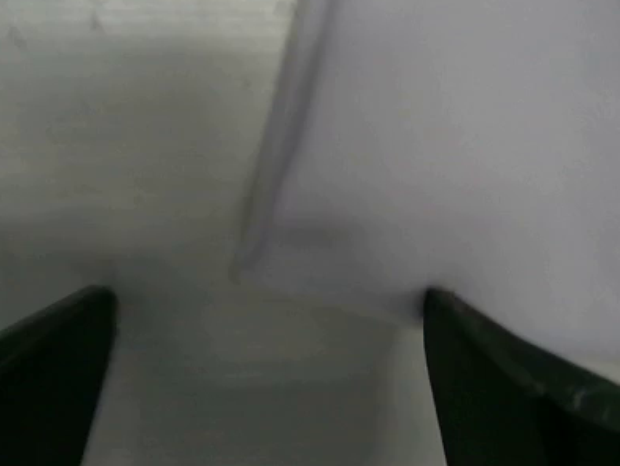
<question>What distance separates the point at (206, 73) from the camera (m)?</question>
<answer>0.143</answer>
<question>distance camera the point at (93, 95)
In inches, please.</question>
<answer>5.5</answer>
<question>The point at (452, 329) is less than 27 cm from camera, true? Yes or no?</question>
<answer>yes</answer>
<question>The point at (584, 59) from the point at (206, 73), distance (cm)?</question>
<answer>9.6</answer>
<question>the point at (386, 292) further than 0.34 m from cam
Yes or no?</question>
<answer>no</answer>
